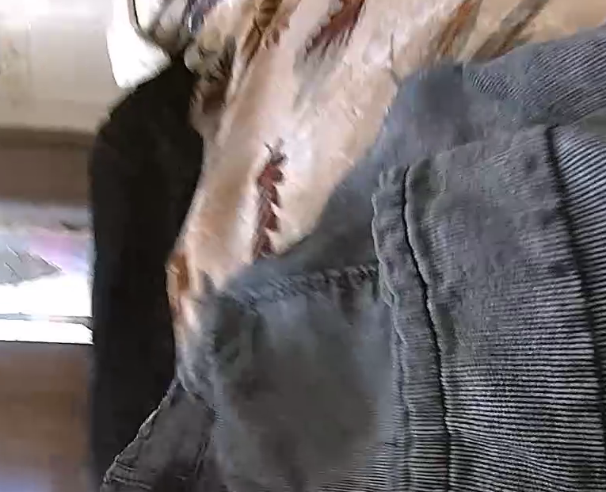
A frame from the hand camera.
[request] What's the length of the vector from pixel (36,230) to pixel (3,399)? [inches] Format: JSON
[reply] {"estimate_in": 16.9}
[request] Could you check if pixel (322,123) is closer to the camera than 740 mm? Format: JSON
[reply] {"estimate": true}
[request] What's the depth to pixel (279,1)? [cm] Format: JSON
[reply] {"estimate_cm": 52.3}
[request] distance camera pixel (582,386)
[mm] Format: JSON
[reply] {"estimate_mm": 86}
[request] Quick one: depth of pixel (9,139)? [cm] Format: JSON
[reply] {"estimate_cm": 117.7}
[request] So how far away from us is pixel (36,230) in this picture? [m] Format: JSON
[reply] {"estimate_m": 1.142}
